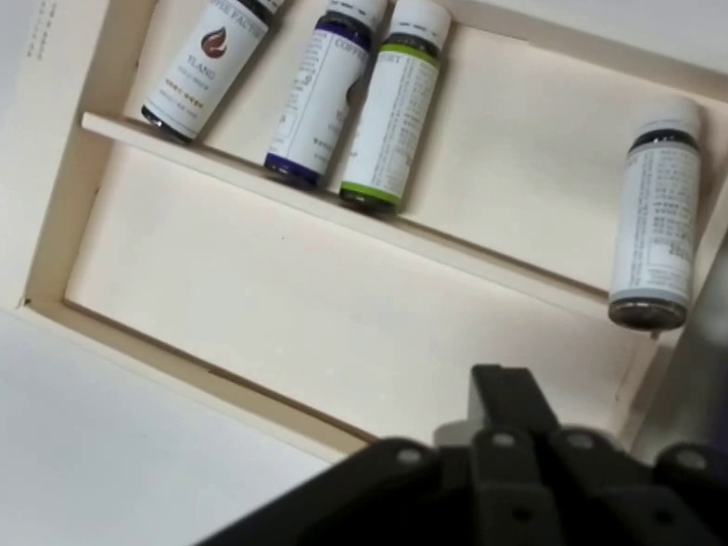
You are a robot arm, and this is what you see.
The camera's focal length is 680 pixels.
- What would you say the width of the bottle is?
- ~2.3 cm
- Length of the straight line joining the bottle located at column 657, row 216 and the tray located at column 195, row 298?
- ~18.9 cm
- Give the depth of the tray relative to the camera.
- ~29.6 cm
